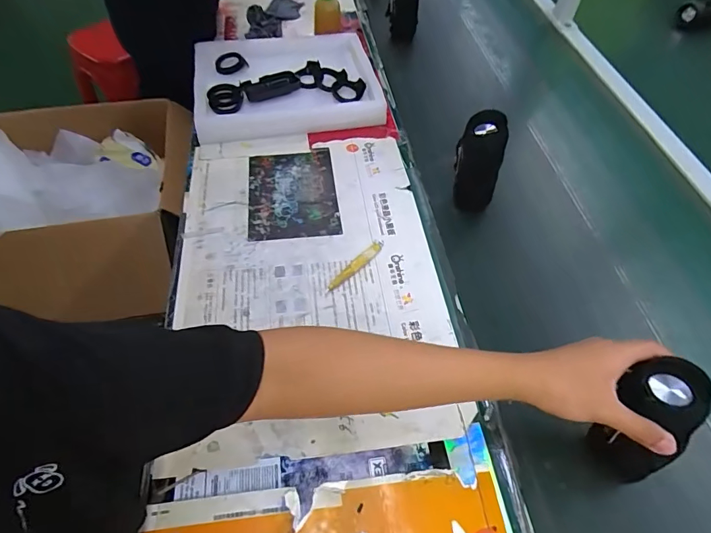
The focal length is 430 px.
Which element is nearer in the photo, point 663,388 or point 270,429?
point 663,388

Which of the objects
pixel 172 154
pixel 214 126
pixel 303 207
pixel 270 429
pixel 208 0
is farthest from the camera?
pixel 208 0

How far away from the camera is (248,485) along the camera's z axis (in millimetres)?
463

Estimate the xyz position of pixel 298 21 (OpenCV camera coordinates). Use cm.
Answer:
(-14.6, -62.9, 111.6)

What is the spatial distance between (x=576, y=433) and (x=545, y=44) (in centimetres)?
119.6

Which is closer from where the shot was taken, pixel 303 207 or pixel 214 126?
pixel 303 207

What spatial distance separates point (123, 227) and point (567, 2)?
123.8 cm

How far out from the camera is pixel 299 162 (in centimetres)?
77.8

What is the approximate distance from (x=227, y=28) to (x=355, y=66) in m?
0.400

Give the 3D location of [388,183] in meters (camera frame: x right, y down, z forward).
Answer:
(0.056, -0.143, 0.747)

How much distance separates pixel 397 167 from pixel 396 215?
118 millimetres

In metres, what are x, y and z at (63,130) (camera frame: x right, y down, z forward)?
(-0.675, -0.315, 1.006)

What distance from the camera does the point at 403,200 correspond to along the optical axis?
2.379ft

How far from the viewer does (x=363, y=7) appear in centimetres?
120.0

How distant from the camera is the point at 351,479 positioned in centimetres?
46.6

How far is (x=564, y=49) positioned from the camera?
126.8 cm

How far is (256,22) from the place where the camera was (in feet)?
3.295

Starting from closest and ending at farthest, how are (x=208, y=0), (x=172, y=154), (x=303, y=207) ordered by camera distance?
1. (x=303, y=207)
2. (x=172, y=154)
3. (x=208, y=0)

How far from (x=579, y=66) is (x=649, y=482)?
3.679 ft

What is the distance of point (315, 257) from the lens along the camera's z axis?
0.647m

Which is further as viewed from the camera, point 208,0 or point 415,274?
point 208,0

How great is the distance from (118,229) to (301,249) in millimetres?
355

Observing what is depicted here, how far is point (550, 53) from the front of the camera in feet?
4.263
